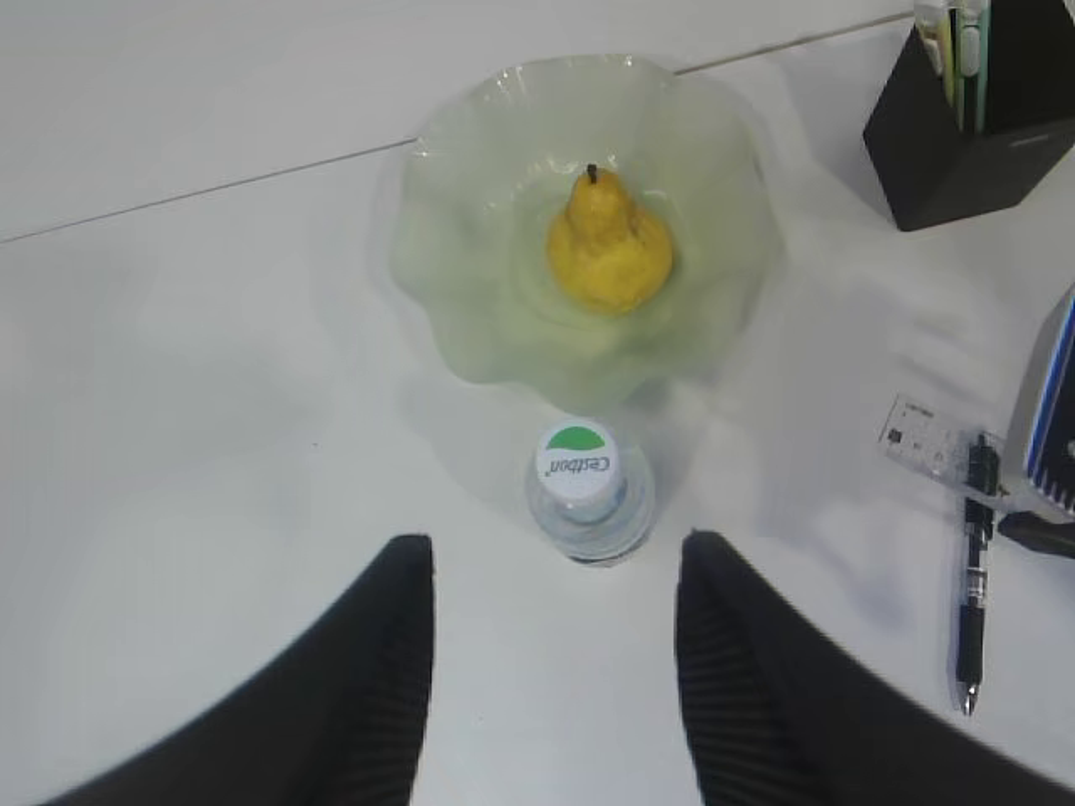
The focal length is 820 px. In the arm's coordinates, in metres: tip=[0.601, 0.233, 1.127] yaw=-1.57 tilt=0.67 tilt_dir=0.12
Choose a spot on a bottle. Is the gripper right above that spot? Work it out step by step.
Bottle: pixel (592, 496)
Spot straight below the gripper: (602, 620)
Gap right in the image: about 0.001 m
Gap up in the image: about 0.041 m
Image right, in the arm's axes = (cos(yaw), sin(yaw)) = (cos(-1.57), sin(-1.57)) = (0.001, -1.000)
Image up, in the arm's axes = (-sin(yaw), cos(yaw)) = (1.000, 0.001)
Move = gap right * image right + gap up * image up = 0.001 * (0.001, -1.000) + 0.041 * (1.000, 0.001) = (0.041, -0.001) m
Target = tip + move = (0.601, 0.233) + (0.041, -0.001) = (0.642, 0.232) m
Length of the move = sqrt(0.041^2 + (-0.001)^2) = 0.041 m
Lined up (within 0.02 m)? 0.041 >= 0.02, so no
